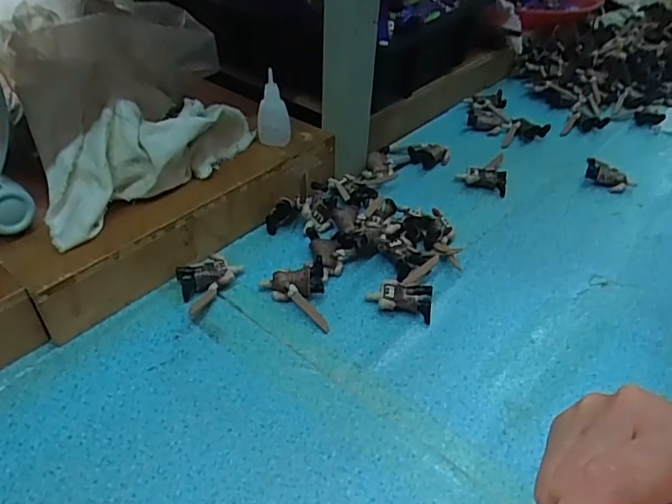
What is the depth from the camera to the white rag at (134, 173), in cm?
50.2
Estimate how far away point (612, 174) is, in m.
0.665
